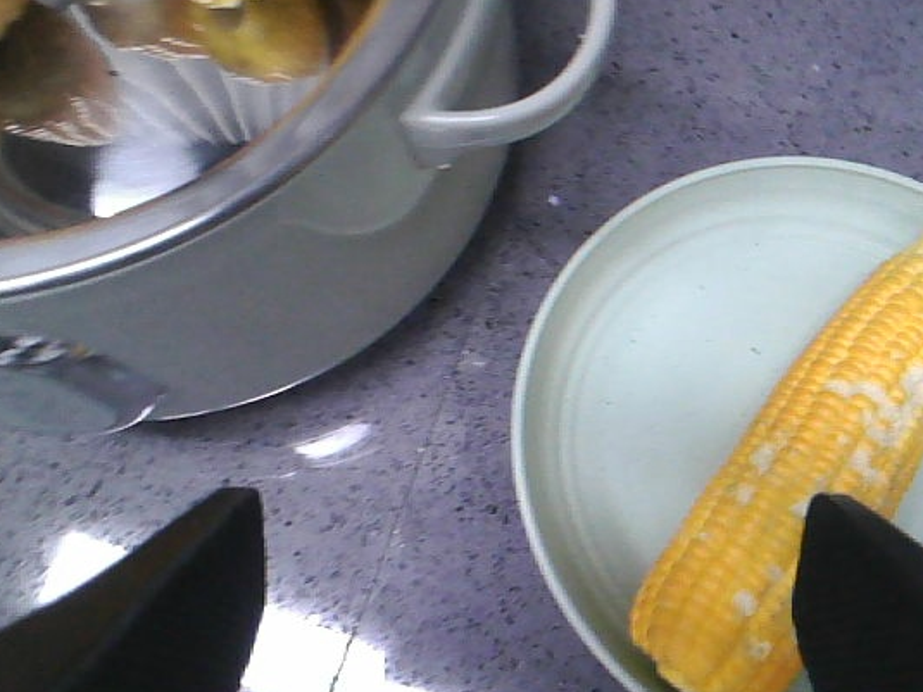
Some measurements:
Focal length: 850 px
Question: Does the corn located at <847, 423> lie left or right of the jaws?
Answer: right

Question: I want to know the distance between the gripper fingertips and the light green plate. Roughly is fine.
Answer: roughly 19 cm

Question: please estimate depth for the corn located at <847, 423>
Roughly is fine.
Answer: roughly 25 cm

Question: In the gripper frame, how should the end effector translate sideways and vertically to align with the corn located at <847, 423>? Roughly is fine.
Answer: right: 9 cm, then down: 4 cm

